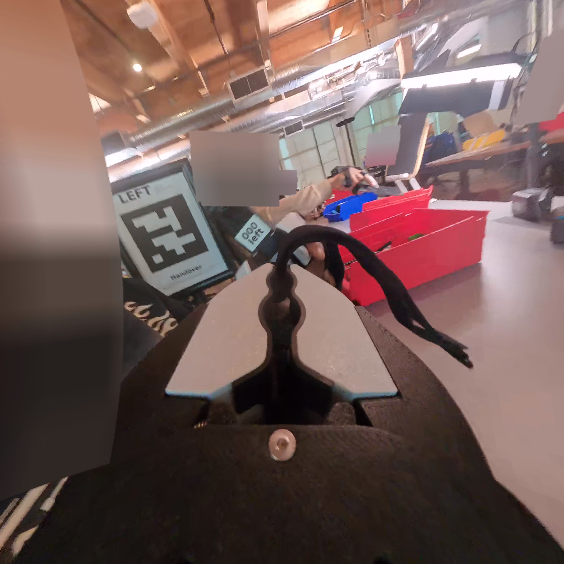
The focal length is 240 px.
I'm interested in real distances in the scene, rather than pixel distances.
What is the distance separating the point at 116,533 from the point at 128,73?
5.590 m

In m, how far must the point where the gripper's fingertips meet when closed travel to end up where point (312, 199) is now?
0.674

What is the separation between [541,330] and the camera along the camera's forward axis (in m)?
0.295

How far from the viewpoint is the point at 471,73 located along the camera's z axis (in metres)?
0.636

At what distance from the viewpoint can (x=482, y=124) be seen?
2.218m

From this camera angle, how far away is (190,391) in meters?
0.064

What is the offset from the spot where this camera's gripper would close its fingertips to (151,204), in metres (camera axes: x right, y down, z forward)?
(-0.313, -0.179, 0.424)

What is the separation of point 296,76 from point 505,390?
5264 millimetres

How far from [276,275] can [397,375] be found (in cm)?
7.5

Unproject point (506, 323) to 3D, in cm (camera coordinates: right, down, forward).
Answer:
(30.6, 5.7, 32.3)

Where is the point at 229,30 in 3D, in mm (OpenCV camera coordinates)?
(-808, -3889, 3666)

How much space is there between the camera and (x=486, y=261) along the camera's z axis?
1.563 ft

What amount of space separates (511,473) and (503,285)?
314mm

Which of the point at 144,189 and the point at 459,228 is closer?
the point at 459,228

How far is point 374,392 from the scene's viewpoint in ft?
0.212

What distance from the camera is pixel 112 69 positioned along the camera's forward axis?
3.585 m

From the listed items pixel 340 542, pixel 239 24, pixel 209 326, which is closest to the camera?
pixel 340 542

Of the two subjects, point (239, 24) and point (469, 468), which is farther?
point (239, 24)

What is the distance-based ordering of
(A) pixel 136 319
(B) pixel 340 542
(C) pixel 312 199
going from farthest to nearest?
(C) pixel 312 199
(A) pixel 136 319
(B) pixel 340 542

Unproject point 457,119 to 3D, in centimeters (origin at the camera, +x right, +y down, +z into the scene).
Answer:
(353.0, -326.4, 476.0)

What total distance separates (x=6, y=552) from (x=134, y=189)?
1.915 ft

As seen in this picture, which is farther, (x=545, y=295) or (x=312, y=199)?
(x=312, y=199)

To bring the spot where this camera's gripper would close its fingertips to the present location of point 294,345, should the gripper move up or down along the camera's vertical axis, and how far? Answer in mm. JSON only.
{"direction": "down", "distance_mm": 29}

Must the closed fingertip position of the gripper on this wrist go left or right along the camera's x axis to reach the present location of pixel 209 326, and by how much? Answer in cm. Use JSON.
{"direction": "left", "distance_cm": 2.6}

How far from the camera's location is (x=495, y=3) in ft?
11.681

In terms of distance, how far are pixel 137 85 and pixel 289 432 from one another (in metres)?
5.843

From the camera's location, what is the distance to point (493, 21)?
155.02 inches
